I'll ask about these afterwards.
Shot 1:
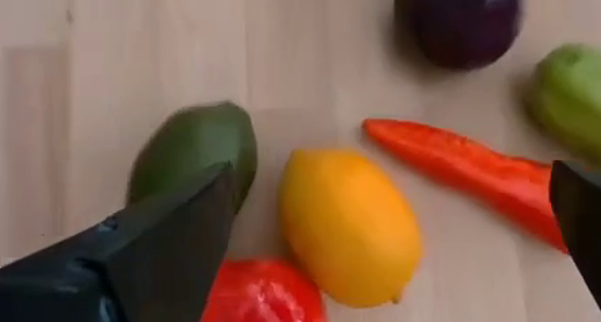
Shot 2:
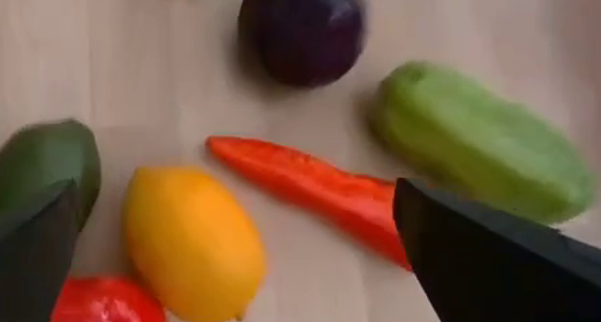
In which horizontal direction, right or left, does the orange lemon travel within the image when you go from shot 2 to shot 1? Right.
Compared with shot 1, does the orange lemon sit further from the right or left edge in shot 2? Right.
